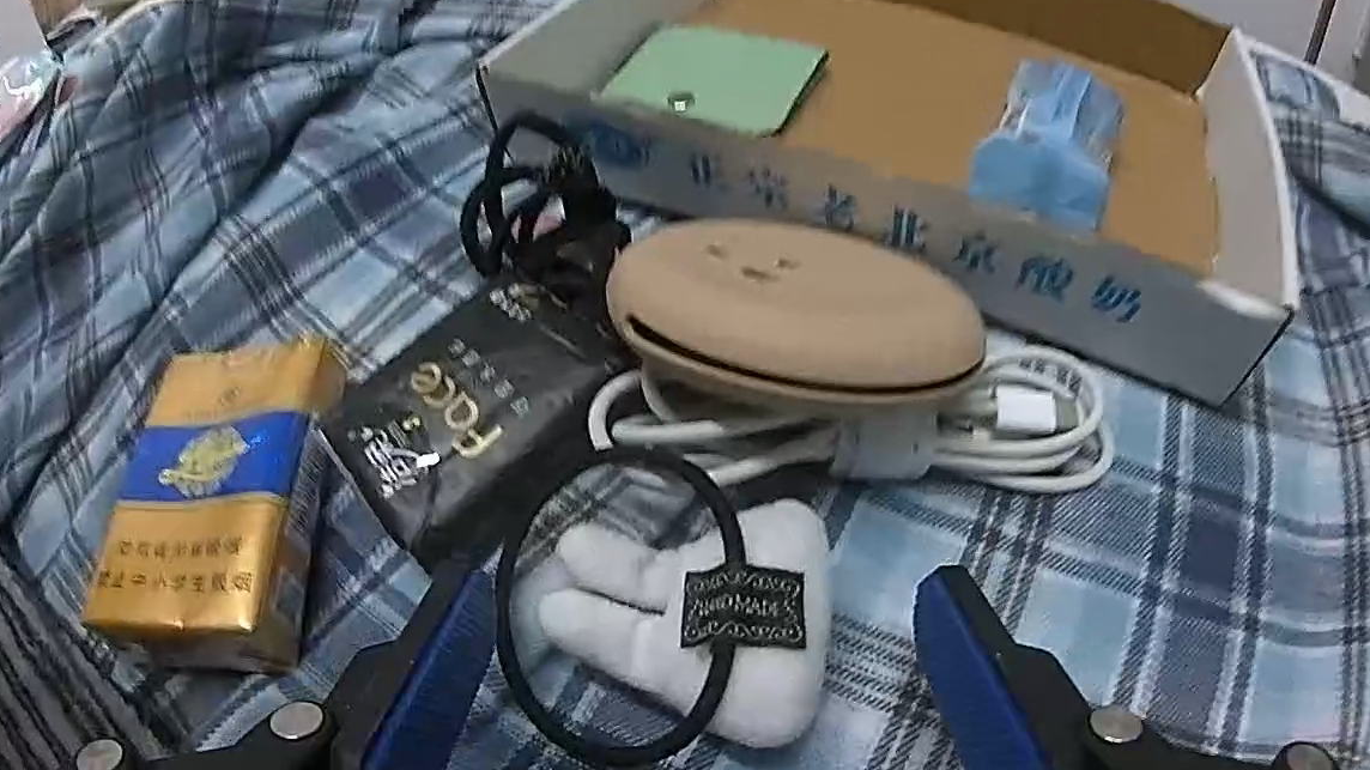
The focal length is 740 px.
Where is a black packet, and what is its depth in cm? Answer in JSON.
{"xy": [491, 395], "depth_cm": 15.3}
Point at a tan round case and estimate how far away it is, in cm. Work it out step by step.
Pixel: (744, 309)
Endpoints: (607, 296), (983, 333)
Apparent size = sqrt((983 - 607)**2 + (333 - 296)**2) = 378 px
Actual size ~ 7.5 cm
Depth = focal length * actual size / apparent size = 740 * 7.5 / 378 = 14.7 cm
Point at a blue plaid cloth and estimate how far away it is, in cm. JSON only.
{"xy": [278, 179], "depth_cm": 22.9}
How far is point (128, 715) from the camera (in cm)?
11.2
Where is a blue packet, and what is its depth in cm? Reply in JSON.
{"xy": [1043, 163], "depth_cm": 18.6}
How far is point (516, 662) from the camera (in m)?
0.14
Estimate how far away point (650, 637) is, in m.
0.12
